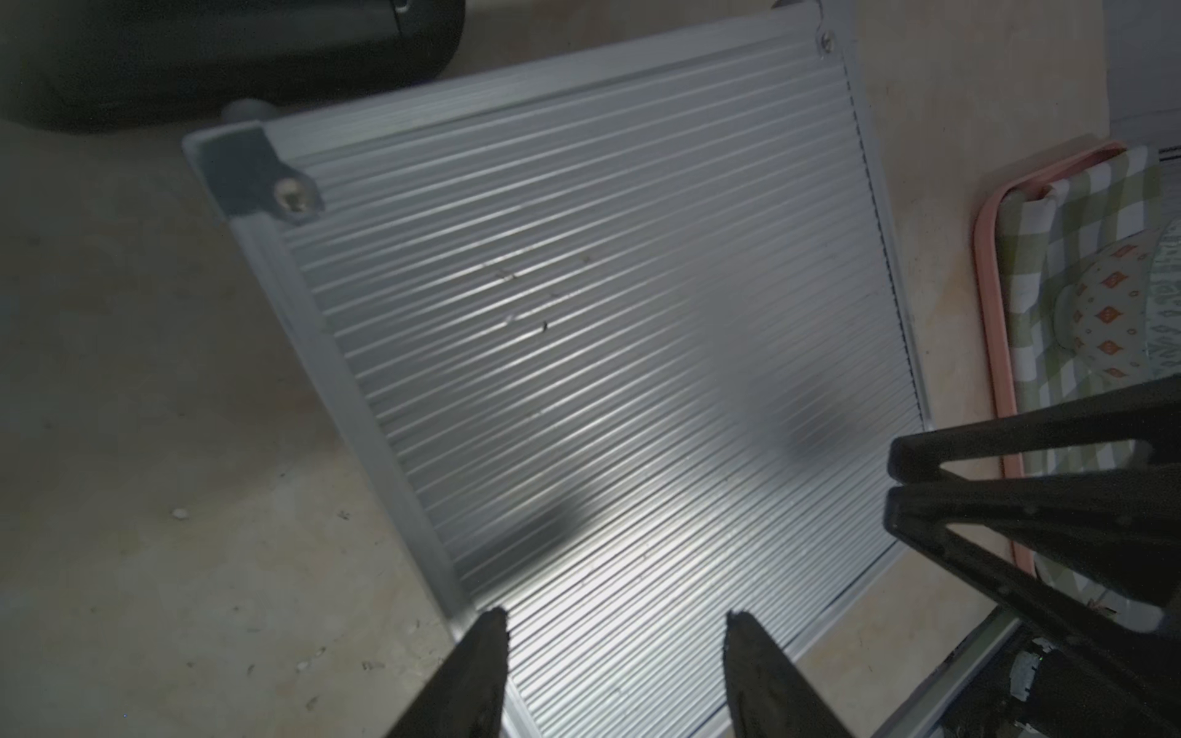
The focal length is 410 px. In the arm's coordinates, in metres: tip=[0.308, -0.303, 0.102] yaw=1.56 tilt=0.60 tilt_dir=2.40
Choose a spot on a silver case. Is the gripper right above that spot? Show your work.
Silver case: pixel (576, 320)
Spot straight below the gripper: (570, 576)
Error right in the image: about 0.002 m
Error up in the image: about 0.066 m
Image right, in the arm's axes = (cos(yaw), sin(yaw)) = (cos(1.56), sin(1.56)) = (0.011, 1.000)
Image up, in the arm's axes = (-sin(yaw), cos(yaw)) = (-1.000, 0.011)
Move = error right * image right + error up * image up = 0.002 * (0.011, 1.000) + 0.066 * (-1.000, 0.011) = (-0.066, 0.003) m
New position = tip + move = (0.308, -0.303) + (-0.066, 0.003) = (0.242, -0.300) m
Distance to move = sqrt((-0.066)^2 + 0.003^2) = 0.066 m
Lined up (within 0.02 m)? 0.066 >= 0.02, so no
